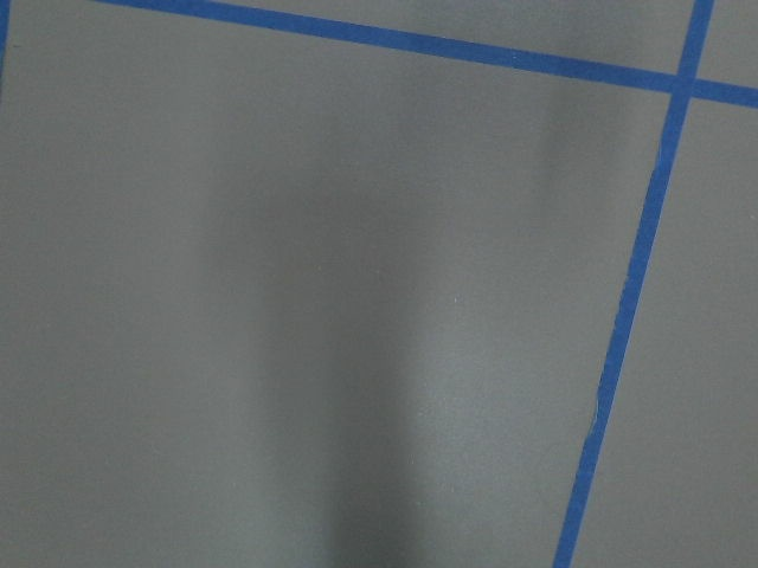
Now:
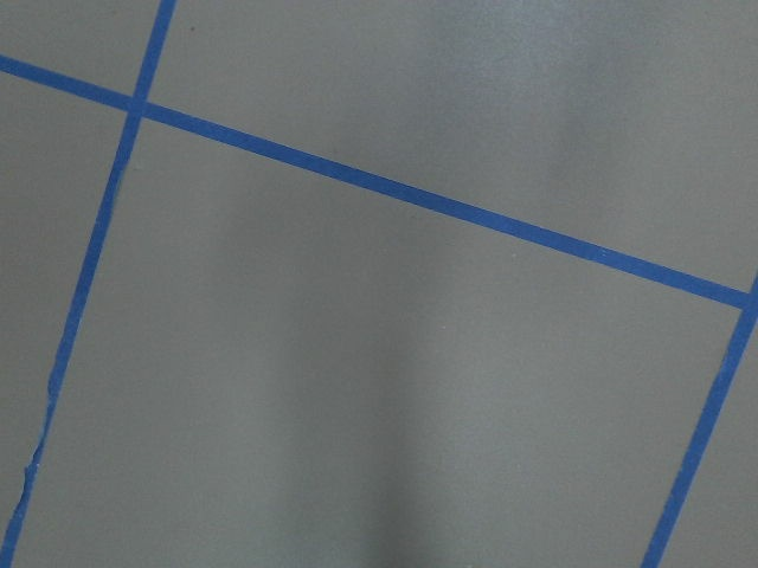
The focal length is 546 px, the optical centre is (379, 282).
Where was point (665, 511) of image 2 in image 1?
[616, 328]
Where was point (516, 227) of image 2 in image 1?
[419, 43]
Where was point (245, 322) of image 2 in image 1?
[153, 192]
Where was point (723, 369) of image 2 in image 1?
[659, 165]
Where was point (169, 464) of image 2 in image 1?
[102, 353]
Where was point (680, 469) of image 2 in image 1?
[626, 280]
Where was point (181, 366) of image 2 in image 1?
[97, 248]
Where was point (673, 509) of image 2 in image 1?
[624, 325]
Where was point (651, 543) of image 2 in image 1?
[606, 364]
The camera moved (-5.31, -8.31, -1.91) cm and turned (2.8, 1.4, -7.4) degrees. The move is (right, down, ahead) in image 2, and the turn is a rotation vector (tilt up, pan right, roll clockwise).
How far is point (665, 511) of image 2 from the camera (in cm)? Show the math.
Same point in image 1: (616, 328)
Lens distortion: small
Without the rotation = (616, 328) rotated by (-2.8, -1.4, 7.4) degrees = (592, 384)
Disparity in y = 384 - 511 = -127 px
Pixels from centre = 384 - 282 = 102 px
Depth = (focal length × move down - pixels from centre × move ahead) / disparity = (546 × (-8.31) - 102 × (-1.91)) / (-127) = (-4537.26 - (-194.82)) / (-127) = -4342.44 / (-127) = 34.2 cm
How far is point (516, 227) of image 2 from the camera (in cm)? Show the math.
Same point in image 1: (419, 43)
Lens distortion: small
Without the rotation = (419, 43) rotated by (-2.8, -1.4, 7.4) degrees = (433, 81)
Disparity in y = 81 - 227 = -146 px
Pixels from centre = 81 - 282 = -201 px
Depth = (focal length × move down - pixels from centre × move ahead) / disparity = (546 × (-8.31) - (-201) × (-1.91)) / (-146) = (-4537.26 - 383.91) / (-146) = -4921.17 / (-146) = 33.7 cm
